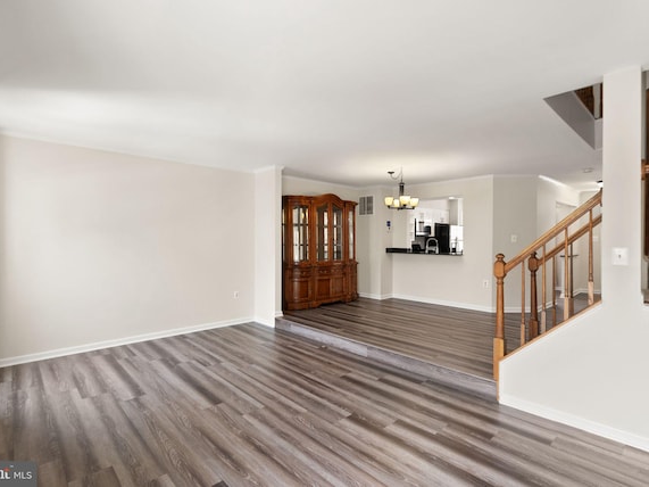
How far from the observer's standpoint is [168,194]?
16.7 ft

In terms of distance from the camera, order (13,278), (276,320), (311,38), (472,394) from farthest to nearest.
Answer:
(276,320) > (13,278) > (472,394) > (311,38)

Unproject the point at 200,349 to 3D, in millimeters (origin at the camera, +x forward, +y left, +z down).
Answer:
(4523, 1548, 1327)

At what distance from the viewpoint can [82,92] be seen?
280 cm

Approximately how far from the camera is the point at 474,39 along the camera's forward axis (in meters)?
2.08

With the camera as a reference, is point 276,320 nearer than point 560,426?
No

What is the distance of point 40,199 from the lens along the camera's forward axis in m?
4.10

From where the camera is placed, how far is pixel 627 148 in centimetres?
247

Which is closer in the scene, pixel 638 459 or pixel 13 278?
pixel 638 459

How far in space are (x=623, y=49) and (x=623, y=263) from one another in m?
1.35

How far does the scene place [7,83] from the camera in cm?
266

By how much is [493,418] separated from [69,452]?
9.90 ft

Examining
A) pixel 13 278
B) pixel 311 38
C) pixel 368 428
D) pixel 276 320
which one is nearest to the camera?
pixel 311 38

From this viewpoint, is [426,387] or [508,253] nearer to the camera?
[426,387]

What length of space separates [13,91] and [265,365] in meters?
3.29

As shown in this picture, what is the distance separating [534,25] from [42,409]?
4375 millimetres

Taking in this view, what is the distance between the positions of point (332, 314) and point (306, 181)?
2461 mm

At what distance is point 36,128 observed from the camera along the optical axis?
148 inches

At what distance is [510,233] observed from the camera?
249 inches

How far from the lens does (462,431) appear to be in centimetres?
263

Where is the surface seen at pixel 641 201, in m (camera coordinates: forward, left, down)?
(2.43, -2.11, -0.28)

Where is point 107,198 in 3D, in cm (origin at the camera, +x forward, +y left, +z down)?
(457, 275, -57)

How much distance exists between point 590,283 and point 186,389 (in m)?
3.56
